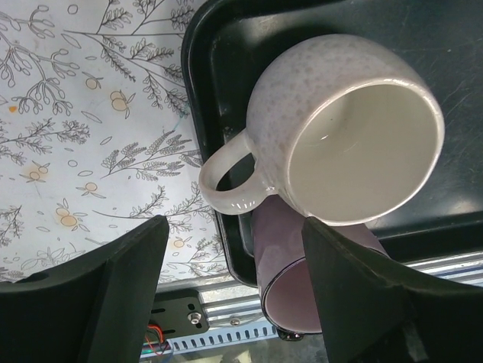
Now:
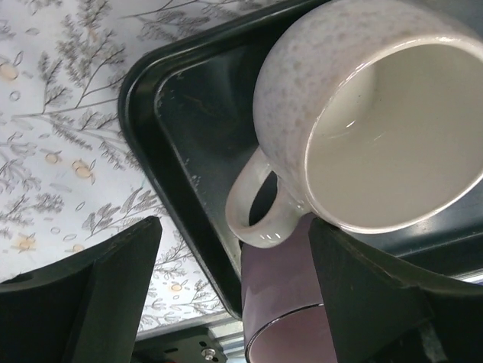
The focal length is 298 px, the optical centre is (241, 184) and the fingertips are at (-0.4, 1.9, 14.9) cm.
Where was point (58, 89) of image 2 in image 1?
[119, 11]
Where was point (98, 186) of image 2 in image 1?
[131, 121]
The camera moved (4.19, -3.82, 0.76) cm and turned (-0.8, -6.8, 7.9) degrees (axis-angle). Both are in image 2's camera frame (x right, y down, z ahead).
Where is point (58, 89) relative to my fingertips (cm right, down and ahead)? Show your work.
Match in image 1: (119, 11)
Lens distortion: small
Without the rotation = (119, 11) rotated by (0.8, 6.8, -7.9) degrees = (136, 29)
Parallax in x = 136 - 58 = 78 px
Pixels from centre = 136 - 241 = -105 px
Depth = (focal length * move right - pixels from centre * move ahead) / parallax = (298 * 4.19 - (-105) * 0.76) / 78 = (1248.62 - (-79.8)) / 78 = 1328.42 / 78 = 17.0 cm
Right of the camera: about -10.6 cm
Down from the camera: about -5.6 cm
From the fingertips = (right, down, depth) - fingertips = (-10.6, -5.6, 17.0) - (-0.4, 1.9, 14.9) = (-10.2, -7.5, 2.1) cm
Is that point where the fingertips would close? no
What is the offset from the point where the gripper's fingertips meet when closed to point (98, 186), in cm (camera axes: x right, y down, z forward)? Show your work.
Match in image 1: (131, 121)
Lens distortion: small
Without the rotation = (131, 121) rotated by (0.8, 6.8, -7.9) degrees = (162, 132)
Parallax in x = 162 - 98 = 64 px
Pixels from centre = 162 - 241 = -79 px
Depth = (focal length * move right - pixels from centre * move ahead) / parallax = (298 * 4.19 - (-79) * 0.76) / 64 = (1248.62 - (-60.04)) / 64 = 1308.66 / 64 = 20.4 cm
Right of the camera = (x - centre x) * depth / focal length = (98 - 241) * 20.4 / 298 = -9.8 cm
Down from the camera = (y - centre y) * depth / focal length = (186 - 184) * 20.4 / 298 = 0.1 cm
From the fingertips = (right, down, depth) - fingertips = (-9.8, 0.1, 20.4) - (-0.4, 1.9, 14.9) = (-9.4, -1.8, 5.5) cm
Is that point where the fingertips would close? no
